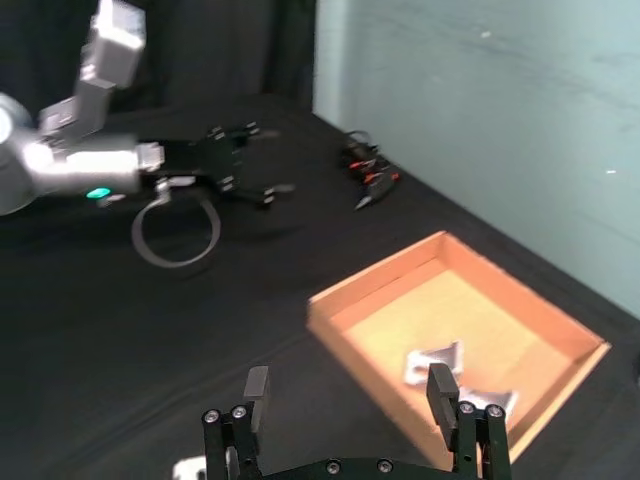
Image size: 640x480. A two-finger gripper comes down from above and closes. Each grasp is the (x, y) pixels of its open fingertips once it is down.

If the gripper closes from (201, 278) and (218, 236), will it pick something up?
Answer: Yes

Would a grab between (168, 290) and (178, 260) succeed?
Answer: Yes

